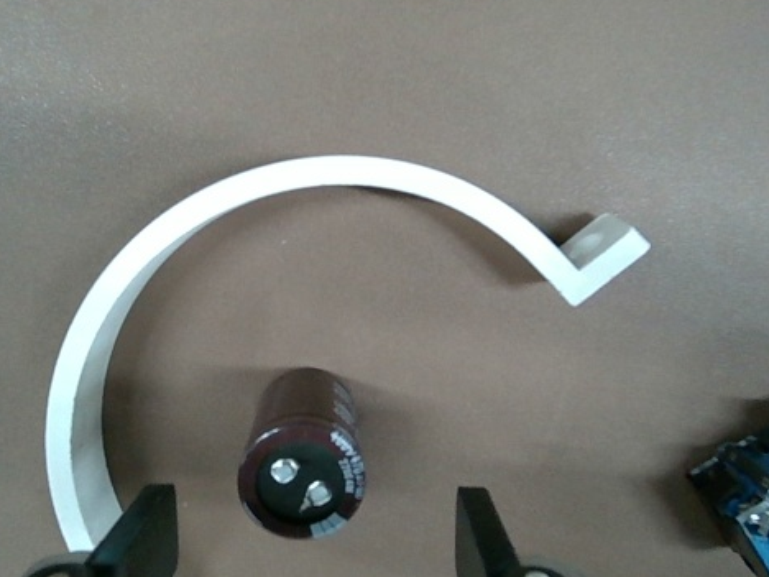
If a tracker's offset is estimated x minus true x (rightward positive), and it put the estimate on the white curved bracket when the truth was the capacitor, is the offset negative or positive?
Negative

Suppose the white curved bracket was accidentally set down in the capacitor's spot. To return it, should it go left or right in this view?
Left

